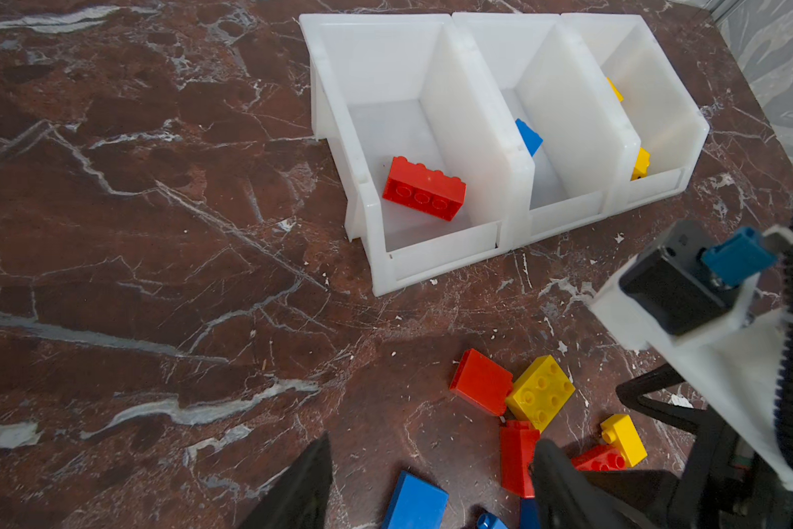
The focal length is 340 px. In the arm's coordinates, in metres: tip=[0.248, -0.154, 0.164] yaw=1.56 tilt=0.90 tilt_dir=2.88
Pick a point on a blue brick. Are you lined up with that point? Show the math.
Blue brick: pixel (412, 518)
Going straight down, the gripper lands at: (358, 435)
Gap right in the image ≈ 0.035 m
Gap up in the image ≈ -0.045 m
Image right, in the arm's axes = (cos(yaw), sin(yaw)) = (cos(1.56), sin(1.56)) = (0.011, 1.000)
Image up, in the arm's axes = (-sin(yaw), cos(yaw)) = (-1.000, 0.011)
Move = gap right * image right + gap up * image up = 0.035 * (0.011, 1.000) + (-0.045) * (-1.000, 0.011) = (0.045, 0.035) m
Goal = tip + move = (0.248, -0.154) + (0.045, 0.035) = (0.293, -0.119) m
Distance to move = sqrt(0.045^2 + 0.035^2) = 0.057 m
Lined up (within 0.02 m)? 0.057 >= 0.02, so no
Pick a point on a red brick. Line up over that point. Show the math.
Red brick: pixel (424, 187)
Going straight down, the gripper lands at: (358, 435)
Gap right in the image ≈ 0.035 m
Gap up in the image ≈ 0.168 m
Image right, in the arm's axes = (cos(yaw), sin(yaw)) = (cos(1.56), sin(1.56)) = (0.011, 1.000)
Image up, in the arm's axes = (-sin(yaw), cos(yaw)) = (-1.000, 0.011)
Move = gap right * image right + gap up * image up = 0.035 * (0.011, 1.000) + 0.168 * (-1.000, 0.011) = (-0.168, 0.037) m
Goal = tip + move = (0.248, -0.154) + (-0.168, 0.037) = (0.080, -0.117) m
Distance to move = sqrt((-0.168)^2 + 0.037^2) = 0.172 m
Lined up before moving (within 0.02 m)? 0.172 >= 0.02, so no
